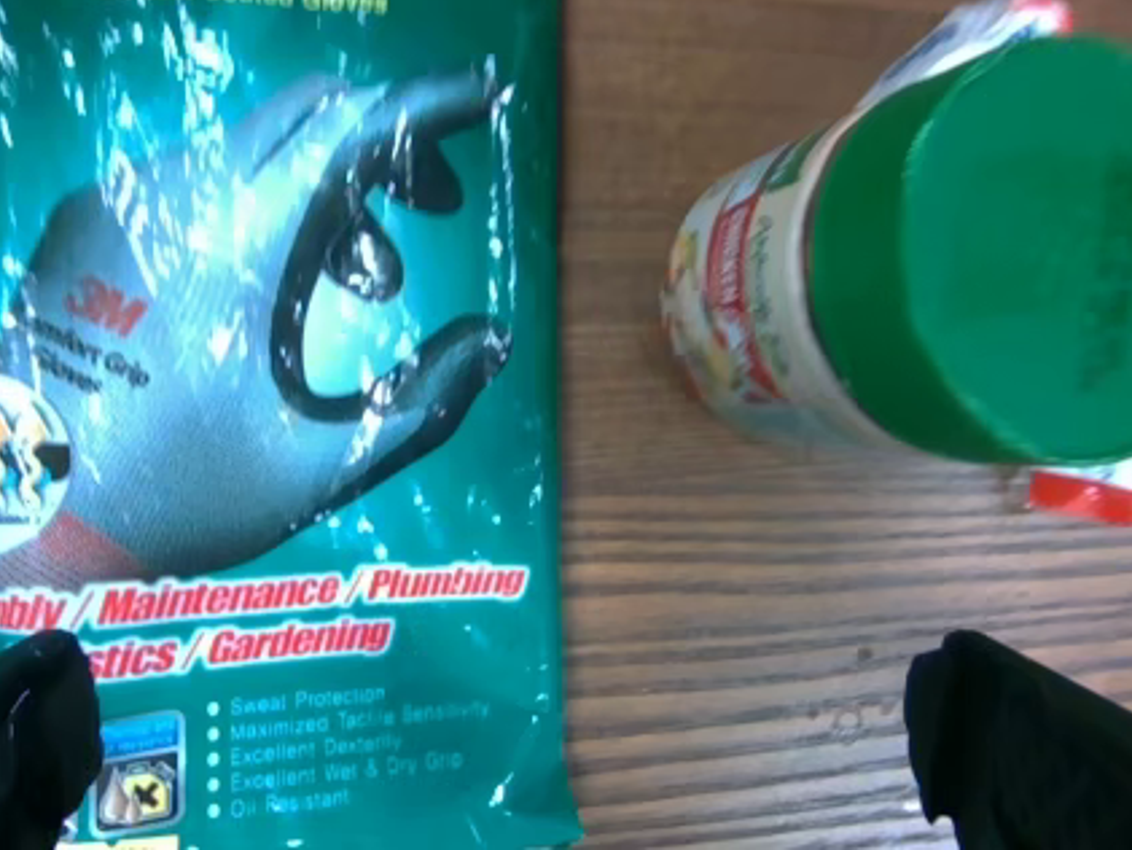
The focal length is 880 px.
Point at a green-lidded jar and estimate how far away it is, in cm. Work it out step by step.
Position in the image: (958, 283)
Edge pixels: (955, 71), (955, 458)
Span in pixels = 458 - 71 = 387 px
Physical span ≈ 5.8 cm
Distance = focal length · physical span / span in pixels = 880 · 5.8 / 387 = 13.2 cm
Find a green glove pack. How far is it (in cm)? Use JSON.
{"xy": [211, 98], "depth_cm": 16.5}
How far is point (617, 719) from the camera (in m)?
0.20
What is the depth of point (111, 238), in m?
0.16
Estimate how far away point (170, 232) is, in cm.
16.4
